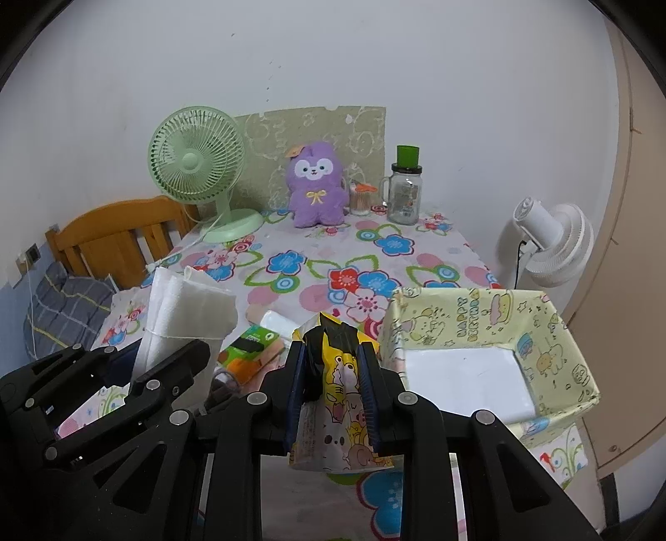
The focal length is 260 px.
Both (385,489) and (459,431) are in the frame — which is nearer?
(459,431)

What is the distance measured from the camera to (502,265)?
32.04 inches

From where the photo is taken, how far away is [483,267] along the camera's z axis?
1.435ft

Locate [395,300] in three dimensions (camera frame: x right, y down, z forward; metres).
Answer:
(0.059, 0.014, 0.229)

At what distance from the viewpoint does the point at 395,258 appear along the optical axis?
1.540ft

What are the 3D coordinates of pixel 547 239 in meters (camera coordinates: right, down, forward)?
(0.631, -0.135, 0.540)

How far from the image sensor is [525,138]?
523 mm

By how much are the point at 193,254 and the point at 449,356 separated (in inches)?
21.32

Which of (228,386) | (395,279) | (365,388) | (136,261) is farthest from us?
(136,261)

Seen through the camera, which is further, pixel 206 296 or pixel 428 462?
pixel 206 296

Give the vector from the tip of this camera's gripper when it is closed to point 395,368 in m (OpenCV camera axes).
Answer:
(0.046, 0.024, 0.049)

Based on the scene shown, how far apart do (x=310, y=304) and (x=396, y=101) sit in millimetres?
558

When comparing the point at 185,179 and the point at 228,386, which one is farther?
the point at 185,179

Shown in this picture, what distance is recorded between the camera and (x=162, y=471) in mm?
40

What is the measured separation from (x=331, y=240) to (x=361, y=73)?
0.447 m

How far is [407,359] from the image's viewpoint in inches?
10.86

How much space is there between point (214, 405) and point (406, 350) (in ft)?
0.715

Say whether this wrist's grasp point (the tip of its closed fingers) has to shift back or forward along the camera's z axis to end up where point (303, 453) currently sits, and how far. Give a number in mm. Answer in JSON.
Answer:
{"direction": "back", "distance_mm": 42}

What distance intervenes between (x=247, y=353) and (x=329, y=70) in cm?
65.3

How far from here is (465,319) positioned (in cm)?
25.0

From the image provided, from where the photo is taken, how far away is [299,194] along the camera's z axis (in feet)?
1.856

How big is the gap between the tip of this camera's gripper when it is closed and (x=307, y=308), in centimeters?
24.5

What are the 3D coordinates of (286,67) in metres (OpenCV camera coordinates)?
(-0.111, -0.549, 0.464)

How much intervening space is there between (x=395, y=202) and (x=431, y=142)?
23.8 cm

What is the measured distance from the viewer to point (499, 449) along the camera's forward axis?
4.9cm

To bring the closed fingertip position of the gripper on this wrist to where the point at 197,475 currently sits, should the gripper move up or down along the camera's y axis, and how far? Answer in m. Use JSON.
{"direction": "down", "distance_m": 0.020}

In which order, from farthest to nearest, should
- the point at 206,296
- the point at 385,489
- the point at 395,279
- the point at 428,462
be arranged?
the point at 395,279 → the point at 385,489 → the point at 206,296 → the point at 428,462
